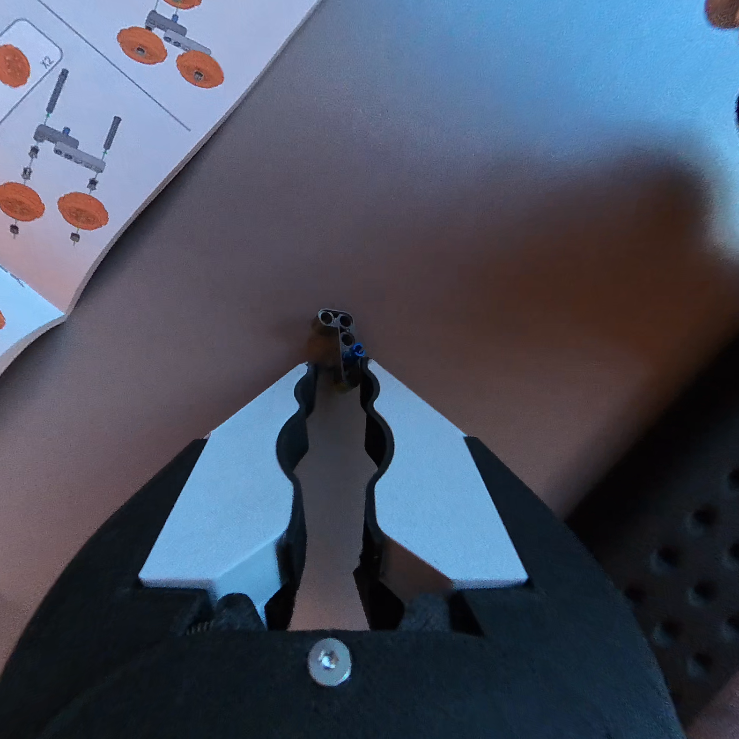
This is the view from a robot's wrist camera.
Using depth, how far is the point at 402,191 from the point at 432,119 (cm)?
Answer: about 3 centimeters
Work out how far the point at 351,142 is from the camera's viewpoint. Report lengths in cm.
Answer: about 16 centimeters
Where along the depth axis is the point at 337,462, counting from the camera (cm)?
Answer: about 16 centimeters
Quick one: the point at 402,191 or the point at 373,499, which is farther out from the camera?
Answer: the point at 402,191
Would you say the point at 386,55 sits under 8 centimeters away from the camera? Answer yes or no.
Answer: no
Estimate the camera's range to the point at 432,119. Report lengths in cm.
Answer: about 16 centimeters
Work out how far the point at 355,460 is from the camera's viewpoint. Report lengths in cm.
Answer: about 16 centimeters
